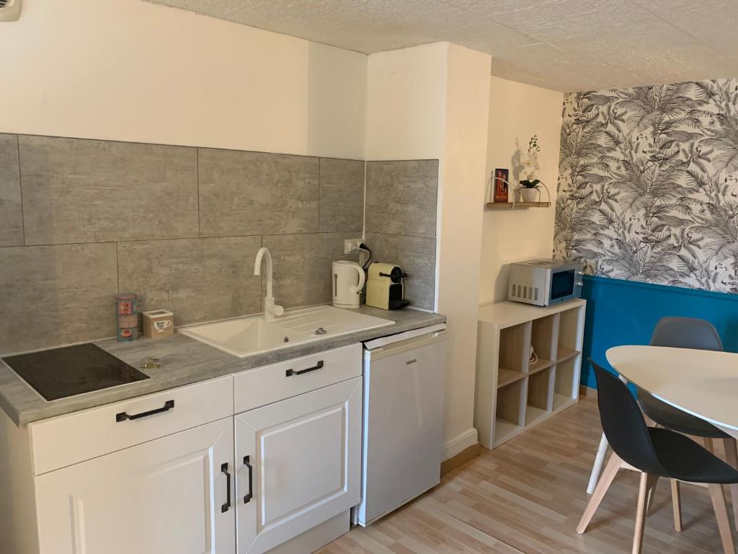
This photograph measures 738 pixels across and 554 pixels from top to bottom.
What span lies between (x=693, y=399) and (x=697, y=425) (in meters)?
0.64

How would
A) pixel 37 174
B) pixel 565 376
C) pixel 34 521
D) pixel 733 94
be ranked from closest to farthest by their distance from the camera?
pixel 34 521
pixel 37 174
pixel 733 94
pixel 565 376

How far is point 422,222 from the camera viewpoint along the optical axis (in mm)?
2977

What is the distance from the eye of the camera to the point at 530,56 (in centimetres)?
306

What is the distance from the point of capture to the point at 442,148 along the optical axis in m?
2.87

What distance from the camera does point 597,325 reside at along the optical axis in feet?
14.0

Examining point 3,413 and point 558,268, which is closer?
point 3,413

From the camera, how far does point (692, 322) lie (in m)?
3.00

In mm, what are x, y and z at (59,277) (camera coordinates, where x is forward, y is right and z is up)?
(2152, -1151, -1)

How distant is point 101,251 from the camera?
2.25 m

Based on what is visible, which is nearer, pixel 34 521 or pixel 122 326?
pixel 34 521

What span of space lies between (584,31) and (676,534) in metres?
2.30

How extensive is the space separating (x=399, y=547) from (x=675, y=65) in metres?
2.88

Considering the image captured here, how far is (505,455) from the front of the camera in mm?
3385

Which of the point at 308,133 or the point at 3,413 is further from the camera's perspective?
the point at 308,133

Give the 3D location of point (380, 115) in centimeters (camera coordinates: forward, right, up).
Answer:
(310, 6, 86)

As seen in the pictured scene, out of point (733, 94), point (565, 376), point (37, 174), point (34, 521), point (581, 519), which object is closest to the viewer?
point (34, 521)

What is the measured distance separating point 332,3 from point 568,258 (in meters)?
2.86

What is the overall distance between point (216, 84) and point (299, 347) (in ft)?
3.91

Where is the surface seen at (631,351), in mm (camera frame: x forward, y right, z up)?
(2750, 1248, -354)

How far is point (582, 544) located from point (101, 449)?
204cm

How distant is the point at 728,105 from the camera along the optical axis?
353 cm

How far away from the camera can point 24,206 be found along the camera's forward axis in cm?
205
